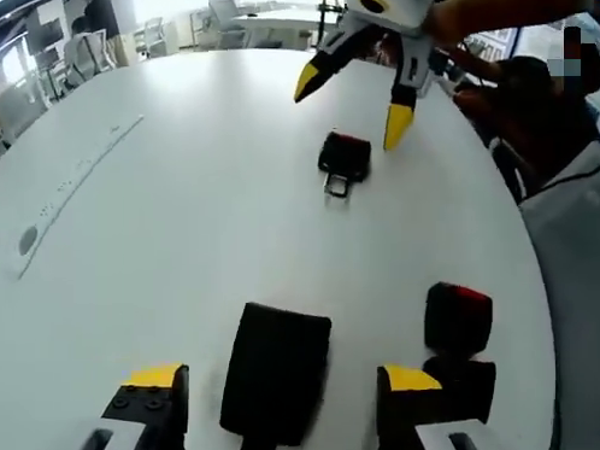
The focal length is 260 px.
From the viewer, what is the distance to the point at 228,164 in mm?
257

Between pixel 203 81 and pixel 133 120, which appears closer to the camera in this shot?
pixel 133 120

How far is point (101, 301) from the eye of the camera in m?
0.152

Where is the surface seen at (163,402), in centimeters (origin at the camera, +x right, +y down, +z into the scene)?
(-4.6, 6.1, 6.3)

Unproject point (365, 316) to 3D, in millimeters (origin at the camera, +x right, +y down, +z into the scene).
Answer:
(47, 63, 167)

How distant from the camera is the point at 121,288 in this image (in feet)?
0.527

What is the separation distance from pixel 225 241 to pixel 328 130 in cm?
20.2

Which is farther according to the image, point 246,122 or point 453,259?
point 246,122

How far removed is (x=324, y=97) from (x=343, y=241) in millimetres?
289

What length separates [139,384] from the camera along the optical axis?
2.80 inches

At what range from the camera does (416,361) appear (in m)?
0.147

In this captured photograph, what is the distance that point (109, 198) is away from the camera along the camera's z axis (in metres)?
0.220

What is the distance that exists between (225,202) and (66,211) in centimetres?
20.4

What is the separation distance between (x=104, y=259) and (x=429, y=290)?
10.73 inches

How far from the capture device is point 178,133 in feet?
0.974

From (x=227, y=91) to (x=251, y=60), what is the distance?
8.76 inches

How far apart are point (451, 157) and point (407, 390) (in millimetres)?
335

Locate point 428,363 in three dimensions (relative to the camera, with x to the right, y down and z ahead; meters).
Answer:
(0.086, 0.087, 0.134)

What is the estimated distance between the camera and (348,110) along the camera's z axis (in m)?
0.359

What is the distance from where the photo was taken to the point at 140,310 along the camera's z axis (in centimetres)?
15.3

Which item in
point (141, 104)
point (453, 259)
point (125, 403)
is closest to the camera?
point (125, 403)

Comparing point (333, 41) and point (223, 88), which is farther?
point (223, 88)

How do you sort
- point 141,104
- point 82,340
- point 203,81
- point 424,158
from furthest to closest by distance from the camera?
point 203,81 → point 141,104 → point 424,158 → point 82,340
